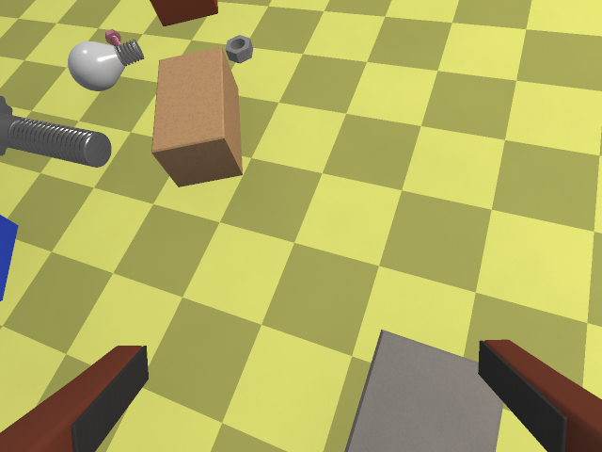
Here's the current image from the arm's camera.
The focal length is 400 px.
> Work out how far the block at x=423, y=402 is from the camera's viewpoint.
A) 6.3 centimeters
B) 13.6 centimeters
B
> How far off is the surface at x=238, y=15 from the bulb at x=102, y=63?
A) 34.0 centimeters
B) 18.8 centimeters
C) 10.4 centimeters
C
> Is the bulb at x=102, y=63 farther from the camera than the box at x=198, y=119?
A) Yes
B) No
A
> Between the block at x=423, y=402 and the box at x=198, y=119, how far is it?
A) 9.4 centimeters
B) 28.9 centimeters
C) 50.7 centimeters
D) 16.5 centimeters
D
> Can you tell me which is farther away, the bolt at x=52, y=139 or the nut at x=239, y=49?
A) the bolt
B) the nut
B
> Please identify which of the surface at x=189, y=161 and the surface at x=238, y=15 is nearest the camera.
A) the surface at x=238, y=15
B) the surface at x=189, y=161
B
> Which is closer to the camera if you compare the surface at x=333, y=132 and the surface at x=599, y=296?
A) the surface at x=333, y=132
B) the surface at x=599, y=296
B
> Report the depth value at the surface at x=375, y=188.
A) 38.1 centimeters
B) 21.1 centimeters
B
